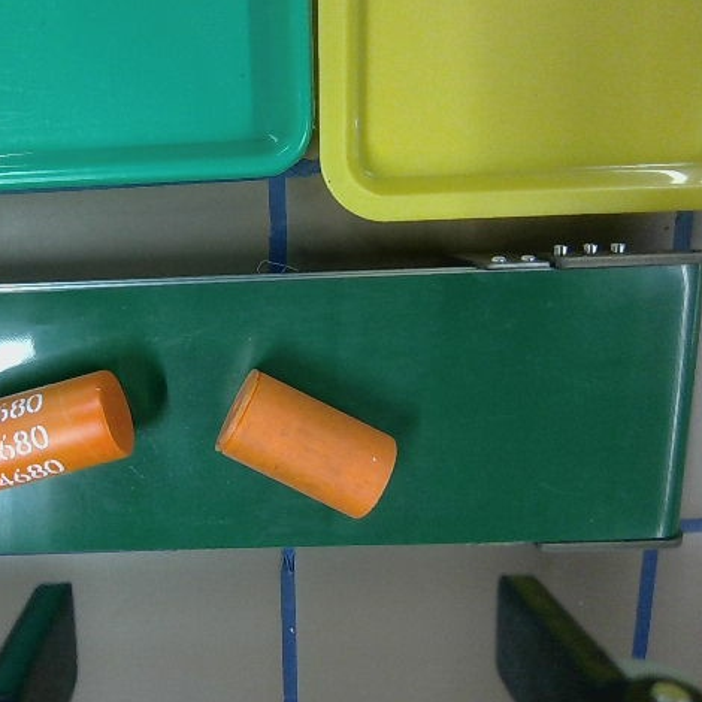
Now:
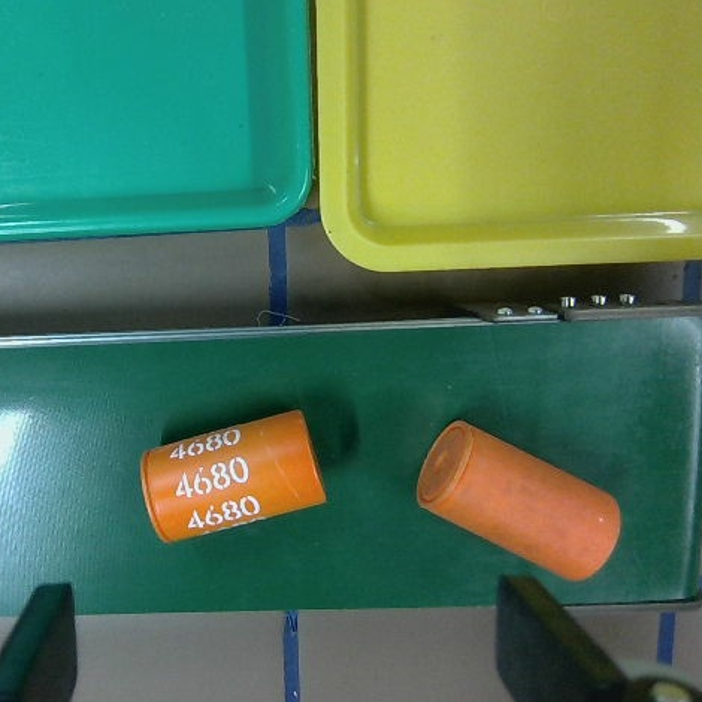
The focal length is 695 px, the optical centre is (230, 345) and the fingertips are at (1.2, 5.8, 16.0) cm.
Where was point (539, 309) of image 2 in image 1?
[532, 257]
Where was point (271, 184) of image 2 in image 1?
[272, 134]
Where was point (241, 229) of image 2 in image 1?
[242, 179]
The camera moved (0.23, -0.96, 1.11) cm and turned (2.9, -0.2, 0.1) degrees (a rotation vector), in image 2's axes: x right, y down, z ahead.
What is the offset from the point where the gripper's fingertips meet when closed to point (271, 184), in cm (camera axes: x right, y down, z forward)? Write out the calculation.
Match in image 1: (272, 134)
Lens distortion: small
Corrected for the turn = (272, 134) rotated by (-2.9, 0.2, -0.1) degrees = (274, 172)
Disparity in y = 172 − 184 = -12 px
Pixels from centre = 172 − 345 = -173 px
Depth = (focal length × move down − pixels from centre × move ahead) ÷ disparity = (695 × (-0.96) − (-173) × 1.11) ÷ (-12) = (-667.2 − (-192.03)) ÷ (-12) = -475.17 ÷ (-12) = 39.6 cm
Right of the camera = (x − centre x) × depth ÷ focal length = (271 − 230) × 39.6 ÷ 695 = 2.3 cm
Down from the camera = (y − centre y) × depth ÷ focal length = (184 − 345) × 39.6 ÷ 695 = -9.2 cm
Offset = (right, down, depth) − fingertips = (2.3, -9.2, 39.6) − (1.2, 5.8, 16.0) = (1.1, -15.0, 23.6) cm
Between the fingers? no
